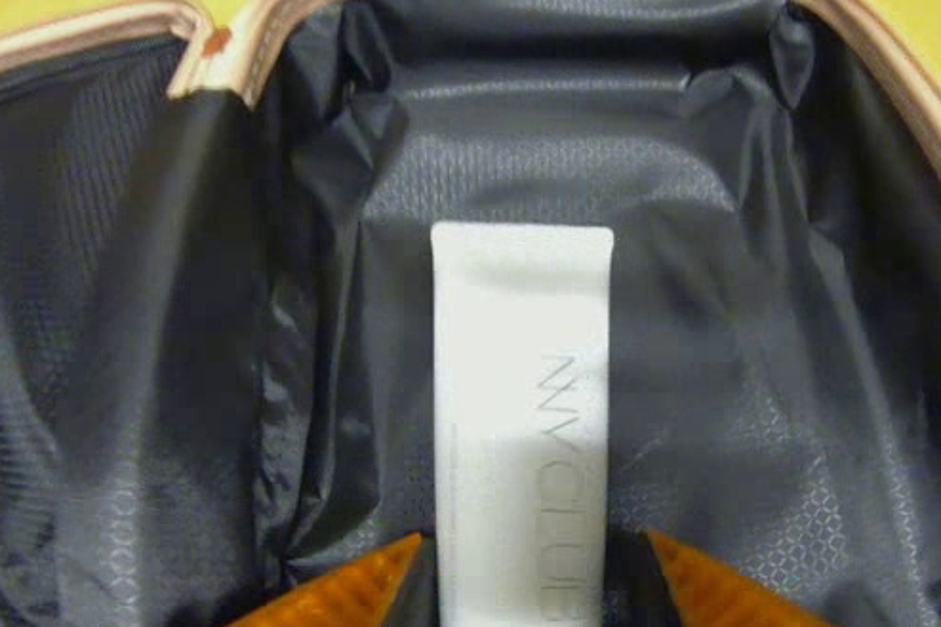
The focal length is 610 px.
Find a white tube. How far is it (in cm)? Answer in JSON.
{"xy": [509, 587], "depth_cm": 12.4}
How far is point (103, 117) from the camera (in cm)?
16.5
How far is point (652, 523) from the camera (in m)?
0.16
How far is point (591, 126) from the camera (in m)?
0.22
